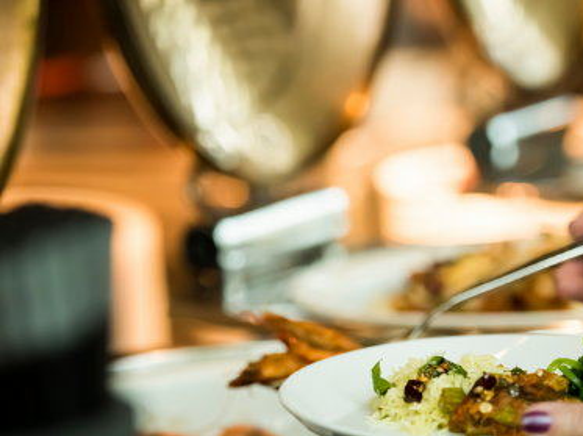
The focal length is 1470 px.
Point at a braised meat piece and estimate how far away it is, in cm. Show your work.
Location: (297, 350)
Edge pixels: (230, 382), (341, 333)
Size in the image = √((341 - 230)² + (382 - 333)²) = 121 px
Physical size ≈ 9.0 cm
Depth = focal length · physical size / size in the image = 1470 · 9.0 / 121 = 109.3 cm
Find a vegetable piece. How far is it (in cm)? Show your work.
Location: (439, 368)
Edge pixels: (418, 369), (463, 368)
Size in the image = √((463 - 418)² + (369 - 368)²) = 45 px
Physical size ≈ 3.0 cm
Depth = focal length · physical size / size in the image = 1470 · 3.0 / 45 = 98.0 cm
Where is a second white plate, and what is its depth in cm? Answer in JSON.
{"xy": [388, 278], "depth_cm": 166.6}
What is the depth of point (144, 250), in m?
2.08
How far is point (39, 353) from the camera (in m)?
1.51
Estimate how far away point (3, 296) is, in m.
1.52
